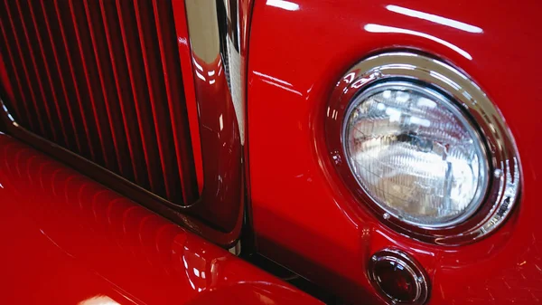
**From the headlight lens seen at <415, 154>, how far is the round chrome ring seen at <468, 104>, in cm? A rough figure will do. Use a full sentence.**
As the crow flies, the headlight lens seen at <415, 154> to the round chrome ring seen at <468, 104> is 8 cm.

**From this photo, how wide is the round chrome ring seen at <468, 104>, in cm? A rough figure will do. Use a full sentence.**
The round chrome ring seen at <468, 104> has a width of 22 cm.

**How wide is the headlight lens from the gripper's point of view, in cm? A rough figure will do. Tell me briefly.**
The breadth of the headlight lens is about 17 cm.

